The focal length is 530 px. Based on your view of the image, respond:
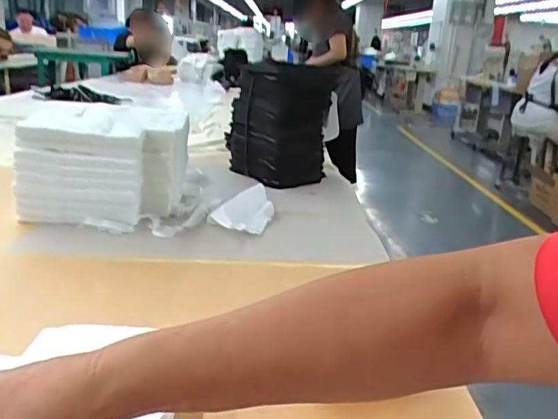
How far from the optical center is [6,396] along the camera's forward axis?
0.275 m

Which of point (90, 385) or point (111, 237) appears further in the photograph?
point (111, 237)

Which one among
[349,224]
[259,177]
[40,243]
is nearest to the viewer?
[40,243]

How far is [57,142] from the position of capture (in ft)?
2.534

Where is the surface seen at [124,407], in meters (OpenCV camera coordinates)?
(-0.082, 0.105, 0.286)

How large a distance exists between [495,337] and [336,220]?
638mm

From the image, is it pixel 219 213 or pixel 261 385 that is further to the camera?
pixel 219 213

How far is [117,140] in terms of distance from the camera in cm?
76.5

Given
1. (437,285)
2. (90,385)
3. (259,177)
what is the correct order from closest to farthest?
1. (90,385)
2. (437,285)
3. (259,177)

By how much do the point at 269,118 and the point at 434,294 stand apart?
30.53 inches

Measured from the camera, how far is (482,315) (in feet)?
1.005

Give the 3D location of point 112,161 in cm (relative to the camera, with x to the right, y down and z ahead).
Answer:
(-24.2, -7.1, 78.0)

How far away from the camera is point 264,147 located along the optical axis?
3.439 ft

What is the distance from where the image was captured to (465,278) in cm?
31.2

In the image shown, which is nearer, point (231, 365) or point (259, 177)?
point (231, 365)

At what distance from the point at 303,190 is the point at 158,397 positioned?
2.551ft

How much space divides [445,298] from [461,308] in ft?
0.035

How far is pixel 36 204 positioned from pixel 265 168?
435 mm

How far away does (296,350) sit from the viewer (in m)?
0.294

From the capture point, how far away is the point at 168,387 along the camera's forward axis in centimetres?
29.1

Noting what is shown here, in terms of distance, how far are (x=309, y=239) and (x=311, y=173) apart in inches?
9.61

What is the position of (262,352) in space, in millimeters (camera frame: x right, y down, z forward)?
(-9, 78, 292)

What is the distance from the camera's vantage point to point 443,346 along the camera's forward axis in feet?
1.012
